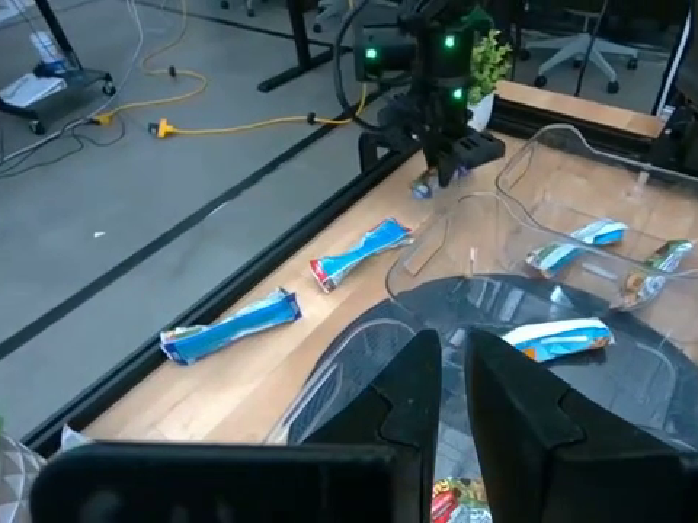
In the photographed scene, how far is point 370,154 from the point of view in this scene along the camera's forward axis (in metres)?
0.729

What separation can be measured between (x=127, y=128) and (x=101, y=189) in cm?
63.3

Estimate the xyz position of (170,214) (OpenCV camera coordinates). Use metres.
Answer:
(-0.799, -0.214, 2.215)

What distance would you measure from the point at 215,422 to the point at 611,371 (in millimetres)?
370

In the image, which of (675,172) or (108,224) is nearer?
(675,172)

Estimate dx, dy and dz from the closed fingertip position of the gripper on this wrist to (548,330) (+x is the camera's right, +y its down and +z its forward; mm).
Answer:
(165, 44, 312)

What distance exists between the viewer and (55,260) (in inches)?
80.94

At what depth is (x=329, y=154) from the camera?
8.102 feet

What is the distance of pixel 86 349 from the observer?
5.528ft

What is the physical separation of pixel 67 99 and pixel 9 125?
382 mm

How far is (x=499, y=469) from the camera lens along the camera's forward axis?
6.9 centimetres

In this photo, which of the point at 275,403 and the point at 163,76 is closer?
the point at 275,403

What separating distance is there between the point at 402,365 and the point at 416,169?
2.098 feet

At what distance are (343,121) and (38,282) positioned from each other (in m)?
1.663

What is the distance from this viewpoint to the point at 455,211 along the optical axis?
0.468 m

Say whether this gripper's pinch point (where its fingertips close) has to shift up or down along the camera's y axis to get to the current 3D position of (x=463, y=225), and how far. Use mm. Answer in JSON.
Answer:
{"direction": "up", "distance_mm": 58}

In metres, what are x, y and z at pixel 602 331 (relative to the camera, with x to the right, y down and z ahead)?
(0.239, 0.066, 0.420)

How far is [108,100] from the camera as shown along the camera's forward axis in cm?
316.6

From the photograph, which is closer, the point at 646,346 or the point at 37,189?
the point at 646,346

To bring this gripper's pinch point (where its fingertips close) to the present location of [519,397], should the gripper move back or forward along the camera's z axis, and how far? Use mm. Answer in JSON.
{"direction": "back", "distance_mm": 41}

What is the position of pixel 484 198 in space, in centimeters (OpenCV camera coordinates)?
(13.9, -6.4, 46.8)

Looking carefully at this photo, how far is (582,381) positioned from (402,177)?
381 mm

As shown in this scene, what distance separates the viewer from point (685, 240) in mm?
490

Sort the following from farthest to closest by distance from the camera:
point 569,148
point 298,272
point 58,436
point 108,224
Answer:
1. point 108,224
2. point 569,148
3. point 298,272
4. point 58,436

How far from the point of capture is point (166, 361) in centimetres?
49.2

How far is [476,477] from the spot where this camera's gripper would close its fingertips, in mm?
312

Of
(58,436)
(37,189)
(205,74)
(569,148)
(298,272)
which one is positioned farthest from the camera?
(205,74)
